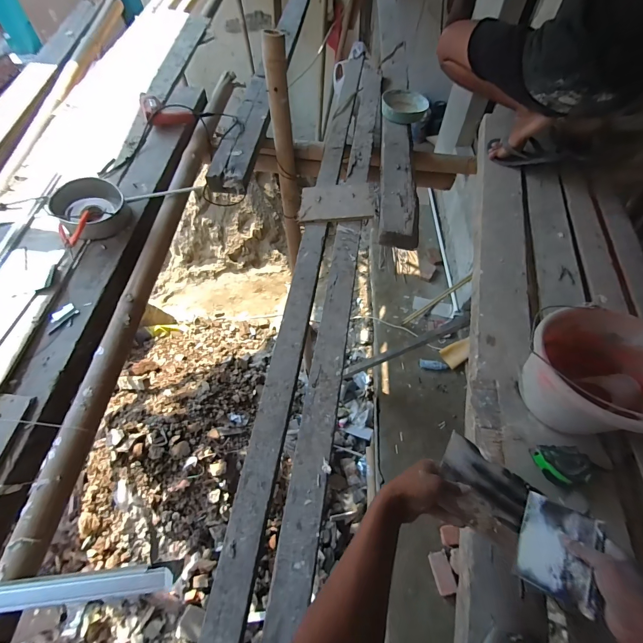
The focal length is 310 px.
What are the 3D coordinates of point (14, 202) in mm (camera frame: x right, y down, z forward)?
(-990, -383, 989)

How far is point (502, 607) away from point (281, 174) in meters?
1.347

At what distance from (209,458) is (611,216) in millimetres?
2152

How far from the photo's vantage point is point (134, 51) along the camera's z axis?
1.464 metres

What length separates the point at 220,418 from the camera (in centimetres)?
207.7

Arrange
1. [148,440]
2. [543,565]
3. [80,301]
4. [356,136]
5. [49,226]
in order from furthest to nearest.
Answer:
[148,440] > [356,136] > [49,226] > [80,301] > [543,565]

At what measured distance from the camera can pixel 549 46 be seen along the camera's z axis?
0.782 metres

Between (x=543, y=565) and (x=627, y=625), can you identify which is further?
(x=543, y=565)

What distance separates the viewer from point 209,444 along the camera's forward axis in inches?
75.12

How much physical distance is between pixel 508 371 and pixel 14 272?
4.249 feet

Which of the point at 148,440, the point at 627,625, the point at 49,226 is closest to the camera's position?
the point at 627,625

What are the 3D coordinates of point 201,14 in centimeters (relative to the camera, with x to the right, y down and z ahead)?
(-67.7, -172.7, 172.9)

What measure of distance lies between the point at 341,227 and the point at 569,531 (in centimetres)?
81.2

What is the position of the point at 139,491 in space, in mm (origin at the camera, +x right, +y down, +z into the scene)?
(-1050, 976, 1768)

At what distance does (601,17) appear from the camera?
69.0cm

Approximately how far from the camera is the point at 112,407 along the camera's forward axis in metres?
2.075

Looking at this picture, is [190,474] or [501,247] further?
[190,474]

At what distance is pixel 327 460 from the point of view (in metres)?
0.617

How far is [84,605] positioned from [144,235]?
228.2 centimetres

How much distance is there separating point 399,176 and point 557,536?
3.147 ft

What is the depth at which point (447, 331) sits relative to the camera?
199.0 cm

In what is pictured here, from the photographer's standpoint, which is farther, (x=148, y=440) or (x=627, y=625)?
(x=148, y=440)

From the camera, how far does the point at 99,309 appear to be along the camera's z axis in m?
0.834
